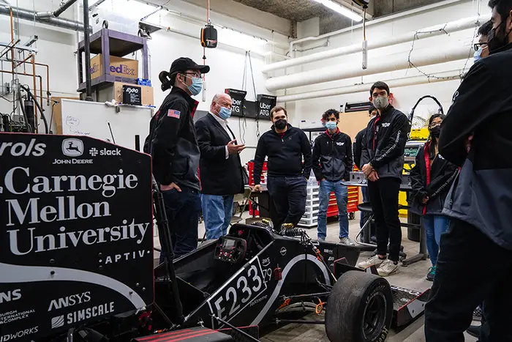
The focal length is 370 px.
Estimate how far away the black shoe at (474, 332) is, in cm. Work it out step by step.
Opposite edges: (466, 330), (480, 330)
Actual span parallel to the image plane ≈ 8.7 cm
Span in the image = 480 - 466 = 14 px
Depth = focal length × actual span / span in the image = 370 × 8.7 / 14 = 229.9 cm
